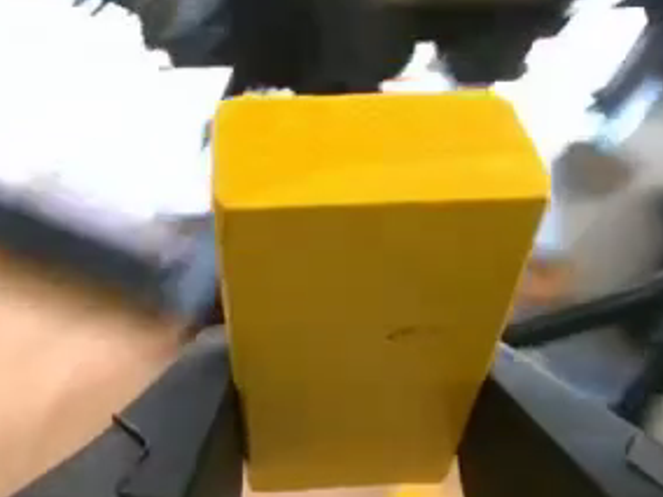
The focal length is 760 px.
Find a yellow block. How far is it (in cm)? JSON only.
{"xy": [377, 187], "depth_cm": 6.9}
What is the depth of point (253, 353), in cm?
8.4
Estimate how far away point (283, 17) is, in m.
0.19
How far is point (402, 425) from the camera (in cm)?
9.8
